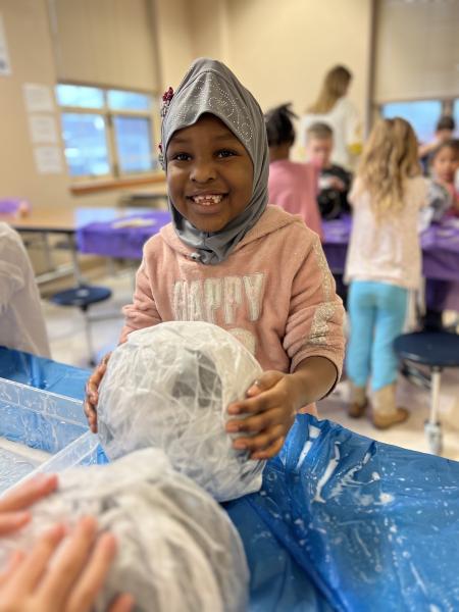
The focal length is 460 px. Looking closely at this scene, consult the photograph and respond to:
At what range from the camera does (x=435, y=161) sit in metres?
2.88

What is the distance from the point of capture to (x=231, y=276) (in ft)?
3.00

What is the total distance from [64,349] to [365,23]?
16.2 ft

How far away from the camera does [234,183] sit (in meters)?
0.82

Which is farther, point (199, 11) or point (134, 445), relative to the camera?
point (199, 11)

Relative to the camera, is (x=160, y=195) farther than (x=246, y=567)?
Yes

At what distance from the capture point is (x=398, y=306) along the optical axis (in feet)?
6.81

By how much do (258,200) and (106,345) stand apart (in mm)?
2514

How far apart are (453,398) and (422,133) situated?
4302mm

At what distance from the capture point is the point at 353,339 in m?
2.23

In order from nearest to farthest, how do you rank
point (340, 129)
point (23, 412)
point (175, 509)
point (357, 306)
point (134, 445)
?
1. point (175, 509)
2. point (134, 445)
3. point (23, 412)
4. point (357, 306)
5. point (340, 129)

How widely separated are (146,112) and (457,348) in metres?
5.23

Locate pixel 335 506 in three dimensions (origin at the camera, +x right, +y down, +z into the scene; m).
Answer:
(0.15, 0.28, 0.64)

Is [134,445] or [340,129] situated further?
[340,129]

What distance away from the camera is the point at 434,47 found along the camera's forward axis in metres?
5.16

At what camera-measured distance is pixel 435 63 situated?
520 cm

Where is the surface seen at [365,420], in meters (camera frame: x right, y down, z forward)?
(0.67, 0.57, 2.26)

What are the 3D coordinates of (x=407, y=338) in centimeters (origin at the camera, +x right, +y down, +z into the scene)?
(77, 14, 199)

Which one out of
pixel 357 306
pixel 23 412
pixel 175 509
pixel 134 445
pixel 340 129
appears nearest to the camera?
pixel 175 509

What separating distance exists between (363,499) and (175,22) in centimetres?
663

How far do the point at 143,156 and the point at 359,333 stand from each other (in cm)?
472

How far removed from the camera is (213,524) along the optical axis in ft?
1.48

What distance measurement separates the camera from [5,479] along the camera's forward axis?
771mm
